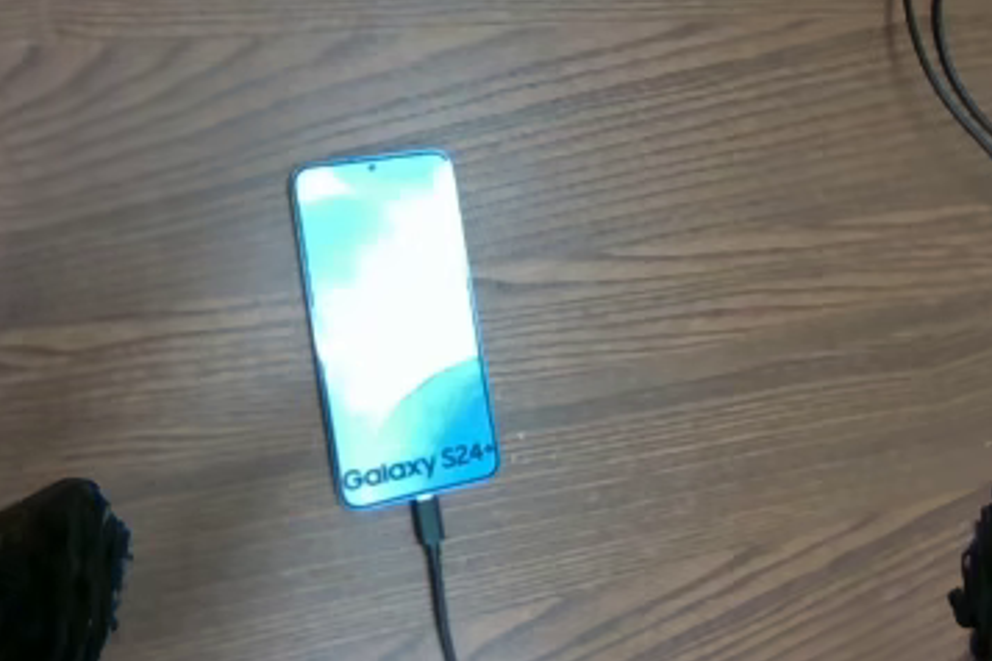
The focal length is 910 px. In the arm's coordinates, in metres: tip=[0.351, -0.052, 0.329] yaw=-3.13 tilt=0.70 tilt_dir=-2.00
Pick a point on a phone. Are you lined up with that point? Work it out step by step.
Phone: pixel (379, 220)
Where the gripper would land if lowered vertically: (304, 397)
Gap right in the image ≈ 0.028 m
Gap up in the image ≈ 0.082 m
Image right, in the arm's axes = (cos(yaw), sin(yaw)) = (cos(-3.13), sin(-3.13)) = (-1.000, -0.012)
Image up, in the arm's axes = (-sin(yaw), cos(yaw)) = (0.012, -1.000)
Move = gap right * image right + gap up * image up = 0.028 * (-1.000, -0.012) + 0.082 * (0.012, -1.000) = (-0.027, -0.082) m
Goal = tip + move = (0.351, -0.052) + (-0.027, -0.082) = (0.324, -0.134) m
Length of the move = sqrt((-0.027)^2 + (-0.082)^2) = 0.086 m
Lined up (within 0.02 m)? 0.086 >= 0.02, so no
